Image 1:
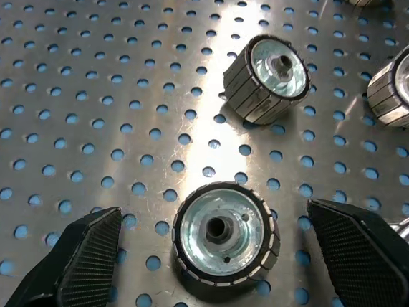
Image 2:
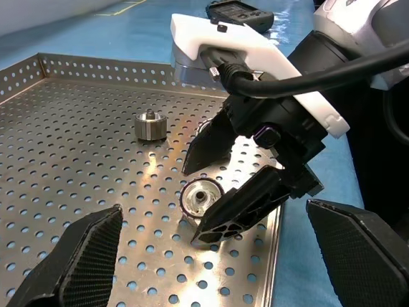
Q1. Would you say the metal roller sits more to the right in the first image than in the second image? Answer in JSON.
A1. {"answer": "yes"}

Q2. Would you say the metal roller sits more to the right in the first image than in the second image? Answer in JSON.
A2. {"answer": "yes"}

